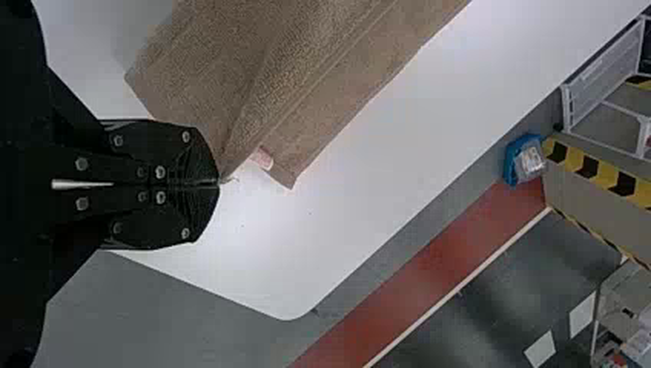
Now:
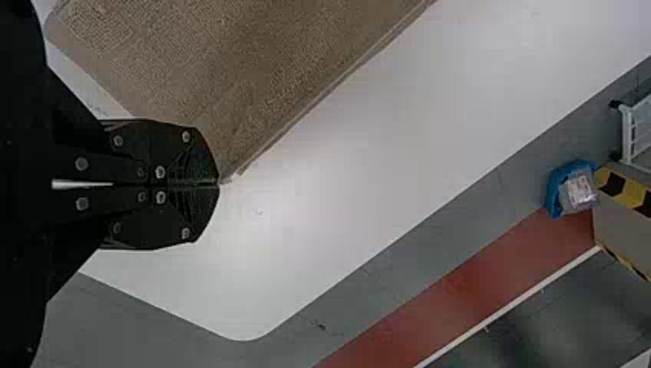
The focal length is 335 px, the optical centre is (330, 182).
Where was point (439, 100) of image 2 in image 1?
[442, 114]
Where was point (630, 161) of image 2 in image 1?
[570, 131]
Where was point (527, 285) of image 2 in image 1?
[492, 249]
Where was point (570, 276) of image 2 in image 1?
[527, 237]
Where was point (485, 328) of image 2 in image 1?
[459, 292]
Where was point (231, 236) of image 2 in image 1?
[290, 235]
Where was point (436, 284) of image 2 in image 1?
[414, 258]
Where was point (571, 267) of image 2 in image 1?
[528, 229]
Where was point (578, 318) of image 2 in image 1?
[535, 272]
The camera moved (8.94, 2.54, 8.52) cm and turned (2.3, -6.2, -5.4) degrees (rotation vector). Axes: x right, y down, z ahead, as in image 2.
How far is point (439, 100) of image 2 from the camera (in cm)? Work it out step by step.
Same point in image 1: (442, 114)
Lens distortion: small
Without the rotation = (442, 114) rotated by (-2.3, 6.2, 5.4) degrees = (489, 138)
Shift in x = 489 - 439 = 50 px
Pixels from centre = 489 - 330 = 159 px
Depth = (focal length · move right - pixels from centre · move ahead) / shift = (335 · 8.94 - 159 · 8.52) / 50 = (2994.9 - 1354.68) / 50 = 1640.22 / 50 = 32.8 cm
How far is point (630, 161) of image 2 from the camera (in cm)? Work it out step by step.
Same point in image 1: (570, 131)
Lens distortion: small
Without the rotation = (570, 131) rotated by (-2.3, 6.2, 5.4) degrees = (632, 167)
Shift in y = 167 - 161 = 6 px, too small to triangulate
Depth by eye ≈ 178.6 cm
